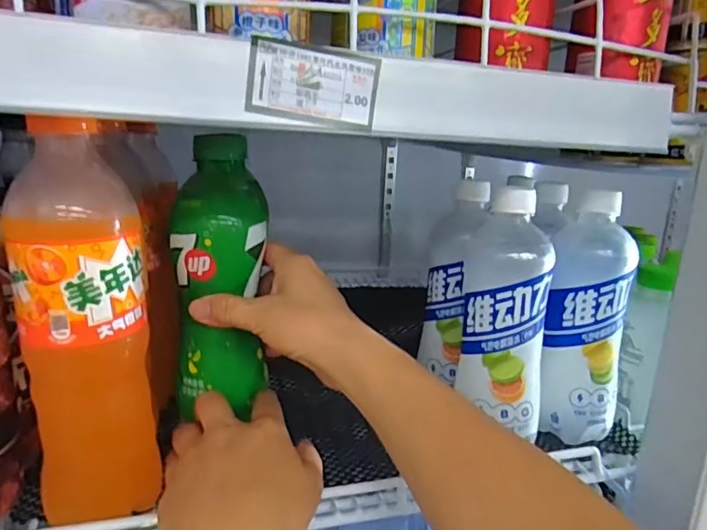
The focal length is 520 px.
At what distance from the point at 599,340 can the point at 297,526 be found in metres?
0.255

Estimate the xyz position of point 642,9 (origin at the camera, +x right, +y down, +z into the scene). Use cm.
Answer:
(19.5, -17.2, 34.2)

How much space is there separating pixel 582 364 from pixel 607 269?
76 mm

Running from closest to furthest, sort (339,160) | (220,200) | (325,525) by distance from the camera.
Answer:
(325,525) → (220,200) → (339,160)

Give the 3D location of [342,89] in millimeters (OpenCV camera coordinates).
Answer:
(-5, -88, 265)

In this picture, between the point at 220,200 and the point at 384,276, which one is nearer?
the point at 220,200

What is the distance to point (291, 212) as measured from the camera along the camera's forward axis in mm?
827

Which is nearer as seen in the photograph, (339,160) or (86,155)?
(86,155)

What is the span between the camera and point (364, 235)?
0.854 m

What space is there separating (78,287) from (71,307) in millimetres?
11

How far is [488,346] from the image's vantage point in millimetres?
369

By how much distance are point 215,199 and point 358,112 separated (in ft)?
0.468

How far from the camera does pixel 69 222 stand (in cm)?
27.4

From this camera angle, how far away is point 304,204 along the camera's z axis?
0.828 meters

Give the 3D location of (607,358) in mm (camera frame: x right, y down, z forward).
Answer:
(195, 72, 391)

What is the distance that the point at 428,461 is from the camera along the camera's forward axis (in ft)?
0.887

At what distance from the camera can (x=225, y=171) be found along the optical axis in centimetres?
37.9

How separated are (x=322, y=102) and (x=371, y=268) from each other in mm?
609

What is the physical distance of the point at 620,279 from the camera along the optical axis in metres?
0.381

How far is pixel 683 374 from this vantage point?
0.340 meters

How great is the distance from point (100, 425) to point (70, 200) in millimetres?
126

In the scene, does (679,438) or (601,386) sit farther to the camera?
(601,386)

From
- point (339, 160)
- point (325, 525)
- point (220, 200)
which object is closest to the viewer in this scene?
point (325, 525)
